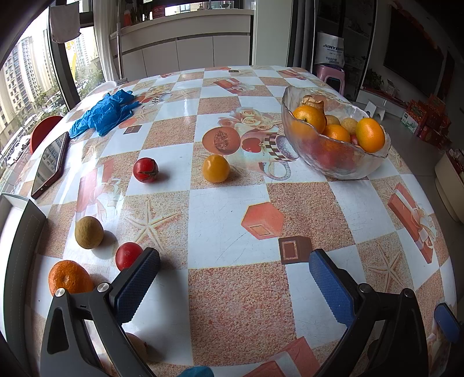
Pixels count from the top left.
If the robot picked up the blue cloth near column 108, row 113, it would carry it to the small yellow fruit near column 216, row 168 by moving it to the right in the frame.
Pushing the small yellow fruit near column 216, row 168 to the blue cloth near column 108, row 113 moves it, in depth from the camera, farther
